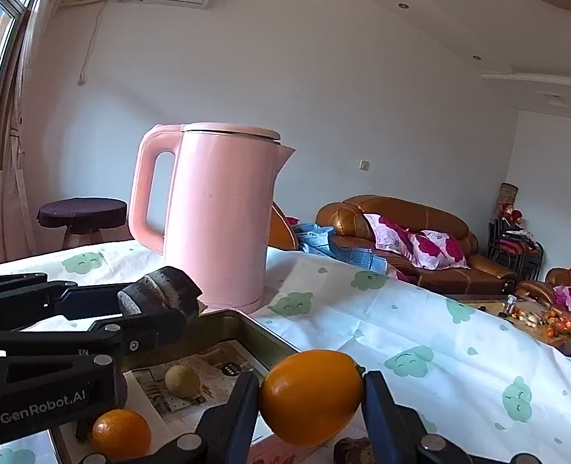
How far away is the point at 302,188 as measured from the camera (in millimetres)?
2780

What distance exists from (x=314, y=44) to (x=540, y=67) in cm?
253.1

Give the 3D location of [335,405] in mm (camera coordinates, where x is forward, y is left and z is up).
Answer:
(97, -16, -58)

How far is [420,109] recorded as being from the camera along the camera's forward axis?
3.06m

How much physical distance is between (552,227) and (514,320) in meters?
2.82

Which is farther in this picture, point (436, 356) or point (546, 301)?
point (546, 301)

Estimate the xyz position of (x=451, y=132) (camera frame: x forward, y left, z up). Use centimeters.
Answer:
(328.8, -184.6, 122.6)

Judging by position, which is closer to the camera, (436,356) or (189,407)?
(189,407)

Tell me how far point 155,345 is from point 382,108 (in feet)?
10.44

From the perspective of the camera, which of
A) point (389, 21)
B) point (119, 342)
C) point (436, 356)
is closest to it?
point (119, 342)

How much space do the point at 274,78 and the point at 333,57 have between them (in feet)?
1.97

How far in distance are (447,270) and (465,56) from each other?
264.2 centimetres

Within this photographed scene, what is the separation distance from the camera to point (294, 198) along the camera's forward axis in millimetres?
2773

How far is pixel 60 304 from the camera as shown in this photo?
0.14 metres

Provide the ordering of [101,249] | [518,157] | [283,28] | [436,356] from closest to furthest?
[436,356], [101,249], [283,28], [518,157]

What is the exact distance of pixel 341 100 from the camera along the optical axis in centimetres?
271.8

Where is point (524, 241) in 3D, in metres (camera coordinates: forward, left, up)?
(3.205, -2.887, 0.024)

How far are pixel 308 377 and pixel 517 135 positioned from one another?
517.3cm

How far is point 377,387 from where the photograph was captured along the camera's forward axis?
0.09 meters

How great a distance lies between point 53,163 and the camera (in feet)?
6.34

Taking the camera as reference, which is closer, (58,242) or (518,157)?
(58,242)

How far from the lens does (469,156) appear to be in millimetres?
3490

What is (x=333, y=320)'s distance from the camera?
40.4 cm
